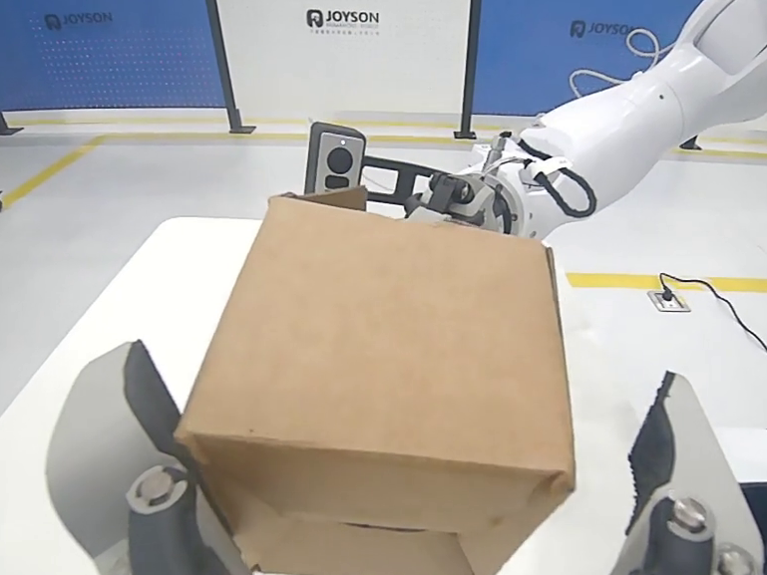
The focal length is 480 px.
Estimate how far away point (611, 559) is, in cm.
35.7
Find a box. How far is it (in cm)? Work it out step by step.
Position in the image: (392, 391)
Edge pixels: (198, 373), (572, 432)
Size in the image = √((572 − 198)² + (432 − 373)²) = 379 px
True size ≈ 7.2 cm
Distance from the camera = focal length × true size ÷ size in the image = 480 × 7.2 ÷ 379 = 9.1 cm
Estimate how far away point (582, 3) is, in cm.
257.0
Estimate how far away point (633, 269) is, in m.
1.903
